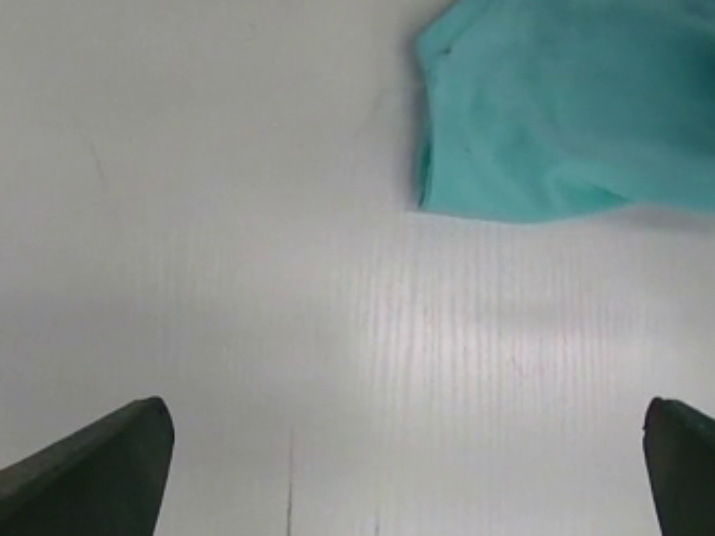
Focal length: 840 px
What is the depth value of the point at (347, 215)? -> Around 38.4cm.
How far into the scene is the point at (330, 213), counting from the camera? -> Around 38.3cm.
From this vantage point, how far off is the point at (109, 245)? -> Around 37.3cm.
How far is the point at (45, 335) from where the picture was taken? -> Around 36.9cm.
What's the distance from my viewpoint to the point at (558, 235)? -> Around 39.6cm.
